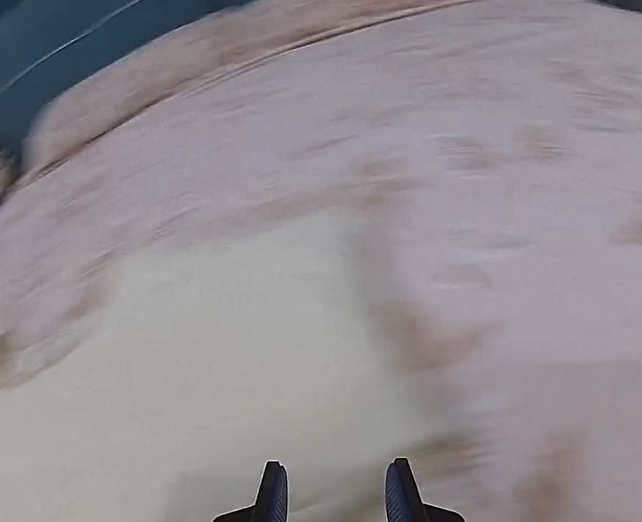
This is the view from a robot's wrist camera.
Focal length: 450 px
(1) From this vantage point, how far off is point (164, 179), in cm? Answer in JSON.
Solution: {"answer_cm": 60.1}
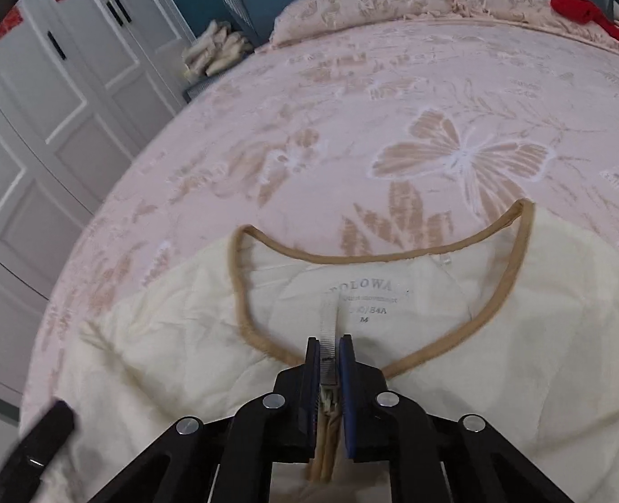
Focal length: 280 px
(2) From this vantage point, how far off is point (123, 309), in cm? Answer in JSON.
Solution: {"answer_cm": 21.3}
